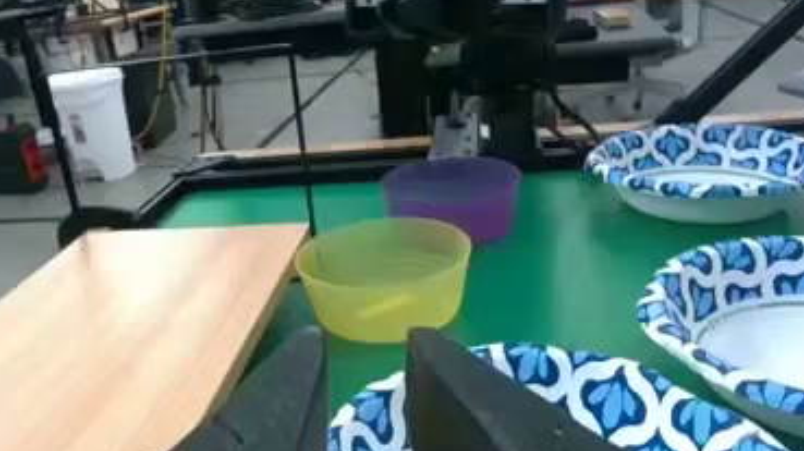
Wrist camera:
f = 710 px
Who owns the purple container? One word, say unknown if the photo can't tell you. Unknown
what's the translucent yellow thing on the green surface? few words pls a plastic bowl
how far sideways is the shelf board seen at (103,347) from the tool tip
Give it in mm. left by 134 mm
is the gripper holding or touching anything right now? It doesn't appear to be holding anything.
What's the approach distance from the fingertips to the shelf board seen at (103,347) (mm)? 287 mm
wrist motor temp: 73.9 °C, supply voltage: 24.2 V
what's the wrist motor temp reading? The wrist motor temp reads 73.9 °C.
